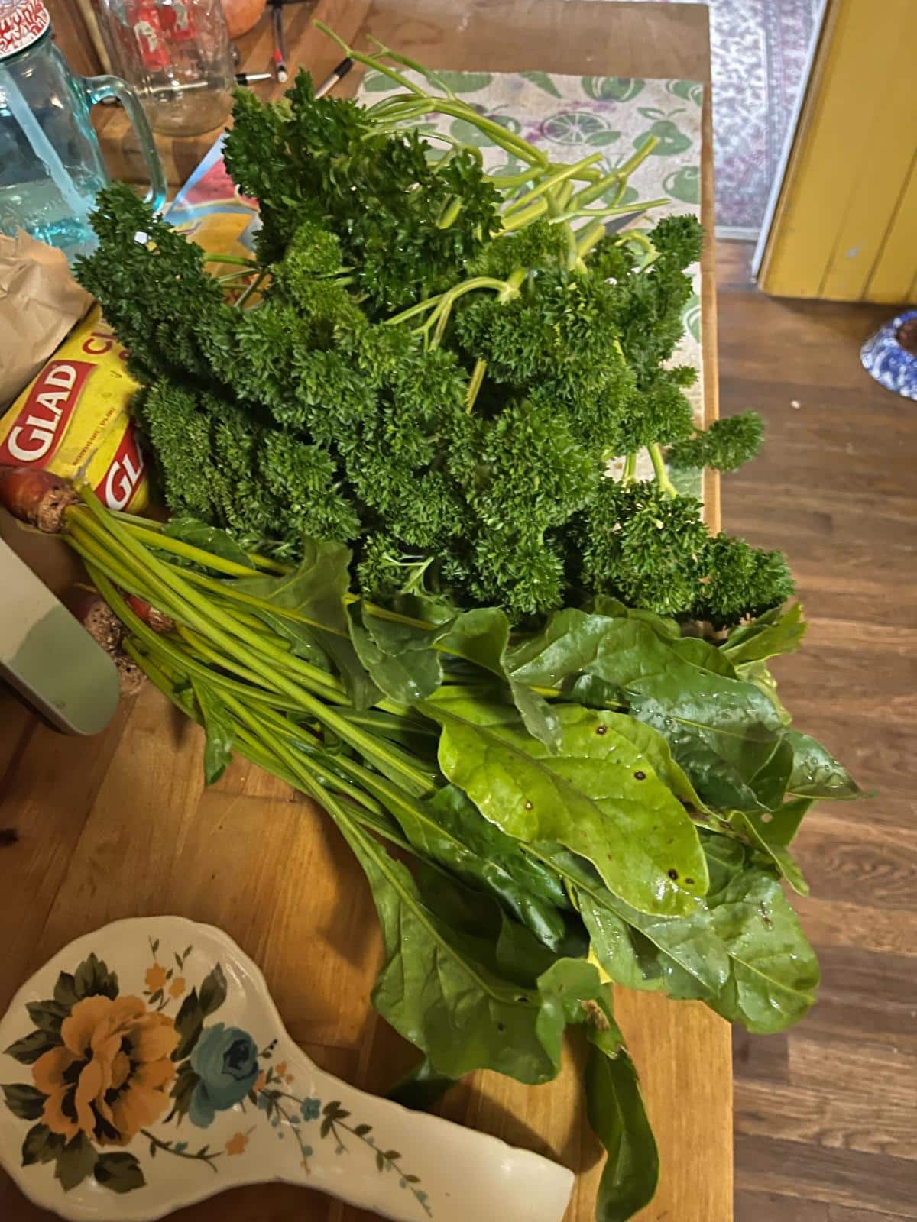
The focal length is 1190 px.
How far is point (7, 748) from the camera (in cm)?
60.7
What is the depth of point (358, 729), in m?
0.552
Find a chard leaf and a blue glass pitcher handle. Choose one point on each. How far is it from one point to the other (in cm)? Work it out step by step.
Chard leaf: at (576, 796), depth ≈ 49.9 cm
Blue glass pitcher handle: at (140, 127), depth ≈ 72.5 cm
Difference across the image ≈ 44.3 cm
Depth difference = 72.5 − 49.9 = 22.6 cm
Total distance = √(difference across the image² + depth difference²) = √(44.3² + 22.6²) = 49.7 cm
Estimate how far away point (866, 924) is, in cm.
99.9
